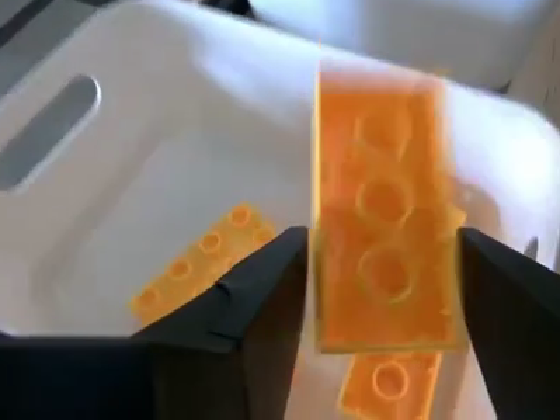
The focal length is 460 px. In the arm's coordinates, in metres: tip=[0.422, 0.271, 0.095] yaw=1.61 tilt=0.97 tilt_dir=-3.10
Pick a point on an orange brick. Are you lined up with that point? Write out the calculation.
Orange brick: at (383, 231)
Spot straight below the gripper: (389, 251)
Error right in the image ≈ -0.001 m
Error up in the image ≈ 0.001 m
Image right, in the arm's axes = (cos(yaw), sin(yaw)) = (cos(1.61), sin(1.61)) = (-0.039, 0.999)
Image up, in the arm's axes = (-sin(yaw), cos(yaw)) = (-0.999, -0.039)
Move = error right × image right + error up × image up = -0.001 × (-0.039, 0.999) + 0.001 × (-0.999, -0.039) = (-0.001, -0.001) m
New position = tip + move = (0.422, 0.271) + (-0.001, -0.001) = (0.421, 0.270) m
Length of the move = √((-0.001)² + (-0.001)²) = 0.001 m
Lined up (within 0.02 m)? 0.001 < 0.02, so yes
